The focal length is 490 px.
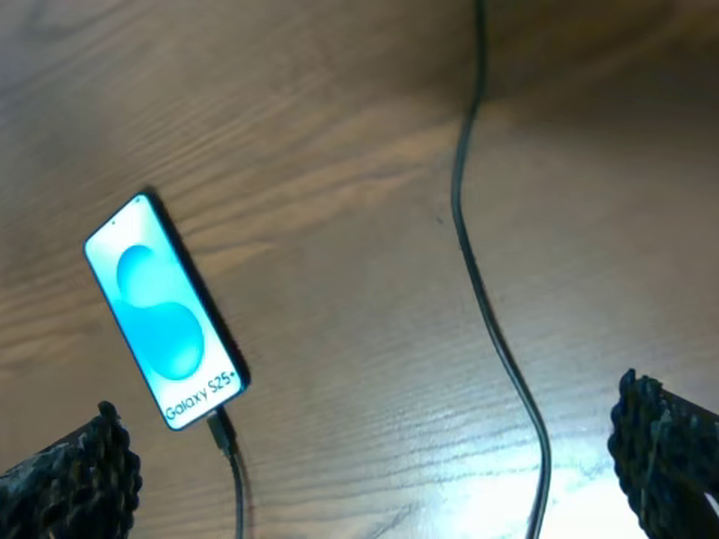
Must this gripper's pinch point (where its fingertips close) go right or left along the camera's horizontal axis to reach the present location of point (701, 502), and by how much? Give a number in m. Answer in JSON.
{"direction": "right", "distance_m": 0.049}

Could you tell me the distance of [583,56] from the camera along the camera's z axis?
0.251 meters

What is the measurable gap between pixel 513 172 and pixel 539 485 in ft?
0.558

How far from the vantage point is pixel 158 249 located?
0.335 metres

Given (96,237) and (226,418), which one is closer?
(226,418)

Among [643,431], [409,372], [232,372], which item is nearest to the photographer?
[643,431]

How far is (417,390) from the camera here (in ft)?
0.934

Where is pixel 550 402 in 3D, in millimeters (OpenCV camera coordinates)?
(102, 71, 260)

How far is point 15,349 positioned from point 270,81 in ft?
1.005

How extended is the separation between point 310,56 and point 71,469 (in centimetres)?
28.0

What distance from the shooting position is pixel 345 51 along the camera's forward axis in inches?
11.63

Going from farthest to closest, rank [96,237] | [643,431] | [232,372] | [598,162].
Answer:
1. [96,237]
2. [232,372]
3. [598,162]
4. [643,431]

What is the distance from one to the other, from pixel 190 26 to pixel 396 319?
0.807 feet

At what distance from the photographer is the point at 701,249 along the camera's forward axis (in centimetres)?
23.5

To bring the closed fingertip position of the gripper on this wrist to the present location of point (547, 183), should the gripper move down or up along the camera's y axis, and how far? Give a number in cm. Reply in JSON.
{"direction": "up", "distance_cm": 8.0}

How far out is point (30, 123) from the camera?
38.7 centimetres

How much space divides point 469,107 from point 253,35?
0.500 feet

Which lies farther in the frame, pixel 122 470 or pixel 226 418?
pixel 226 418

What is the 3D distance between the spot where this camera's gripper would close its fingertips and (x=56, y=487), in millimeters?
51

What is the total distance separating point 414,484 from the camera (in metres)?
0.286

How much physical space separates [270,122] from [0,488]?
10.89 inches

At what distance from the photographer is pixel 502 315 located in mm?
268

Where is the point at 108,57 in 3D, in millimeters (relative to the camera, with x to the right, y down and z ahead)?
(-187, -158, 358)

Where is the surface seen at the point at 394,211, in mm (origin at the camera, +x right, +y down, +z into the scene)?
(21, -34, 287)

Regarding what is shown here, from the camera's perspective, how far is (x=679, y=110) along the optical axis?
0.237 meters

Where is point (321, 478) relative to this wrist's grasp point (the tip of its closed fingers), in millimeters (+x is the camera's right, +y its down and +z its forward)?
(-23, 98, 212)

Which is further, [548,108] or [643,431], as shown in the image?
[548,108]
